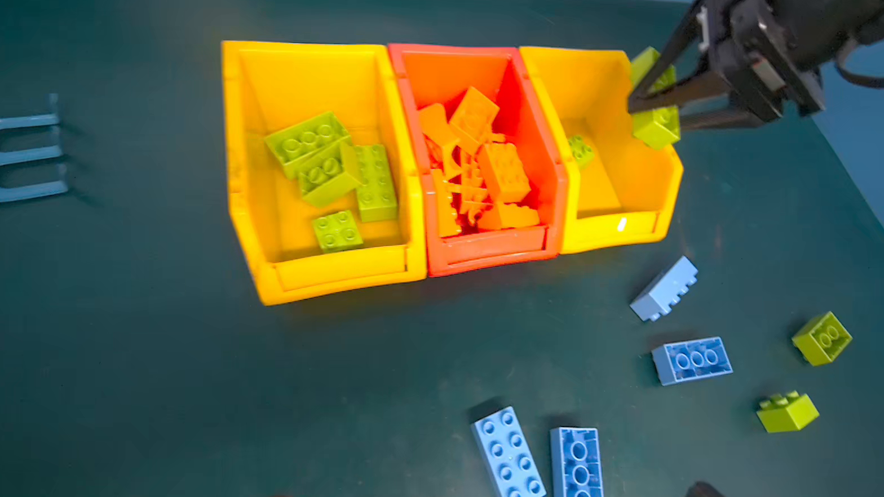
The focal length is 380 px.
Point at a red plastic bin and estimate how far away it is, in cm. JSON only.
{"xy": [437, 71], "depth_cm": 33.1}
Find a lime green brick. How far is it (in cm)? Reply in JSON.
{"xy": [376, 198], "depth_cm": 32.0}
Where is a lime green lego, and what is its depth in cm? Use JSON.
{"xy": [824, 338], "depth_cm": 39.2}
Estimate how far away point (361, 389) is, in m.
0.286
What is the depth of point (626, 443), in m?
0.320
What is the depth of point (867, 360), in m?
0.420
